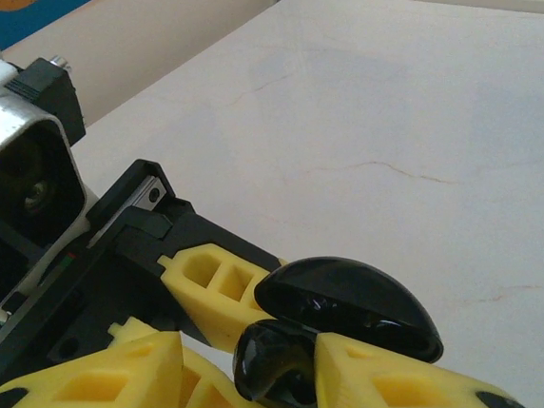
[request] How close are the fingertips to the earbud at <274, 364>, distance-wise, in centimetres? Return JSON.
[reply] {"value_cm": 1.0}
